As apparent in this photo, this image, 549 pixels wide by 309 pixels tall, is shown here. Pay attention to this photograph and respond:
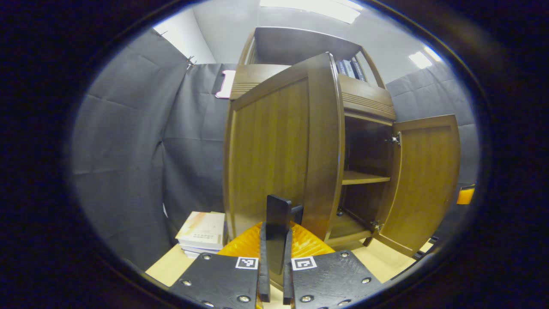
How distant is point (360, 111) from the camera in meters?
0.343

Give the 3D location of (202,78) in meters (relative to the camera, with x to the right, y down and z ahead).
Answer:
(-0.601, -0.744, 0.859)

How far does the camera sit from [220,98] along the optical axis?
0.894 m

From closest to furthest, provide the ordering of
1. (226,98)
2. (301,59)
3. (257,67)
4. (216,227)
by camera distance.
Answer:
1. (257,67)
2. (216,227)
3. (301,59)
4. (226,98)

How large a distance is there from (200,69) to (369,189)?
1.569m

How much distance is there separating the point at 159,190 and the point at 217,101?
81.8cm

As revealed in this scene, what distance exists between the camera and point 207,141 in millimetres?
842

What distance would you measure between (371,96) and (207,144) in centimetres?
94.0

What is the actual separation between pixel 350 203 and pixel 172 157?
45.72 inches

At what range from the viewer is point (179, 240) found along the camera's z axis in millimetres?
300

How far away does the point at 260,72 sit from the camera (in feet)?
1.106

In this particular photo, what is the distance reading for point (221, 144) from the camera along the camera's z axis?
0.870 m

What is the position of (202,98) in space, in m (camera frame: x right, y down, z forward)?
(-0.540, -0.506, 0.853)

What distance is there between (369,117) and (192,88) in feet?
3.859

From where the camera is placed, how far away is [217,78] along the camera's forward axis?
0.902 meters

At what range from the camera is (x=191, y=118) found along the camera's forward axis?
2.665ft

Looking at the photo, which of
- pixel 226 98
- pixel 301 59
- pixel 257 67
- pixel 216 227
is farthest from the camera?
pixel 226 98

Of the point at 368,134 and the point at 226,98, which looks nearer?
the point at 368,134

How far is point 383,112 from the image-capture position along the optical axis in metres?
0.346

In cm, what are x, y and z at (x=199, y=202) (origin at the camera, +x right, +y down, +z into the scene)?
(-50.7, 35.5, 79.4)

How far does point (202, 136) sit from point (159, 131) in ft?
1.073

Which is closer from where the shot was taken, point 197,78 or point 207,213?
point 207,213

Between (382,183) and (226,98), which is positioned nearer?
(382,183)
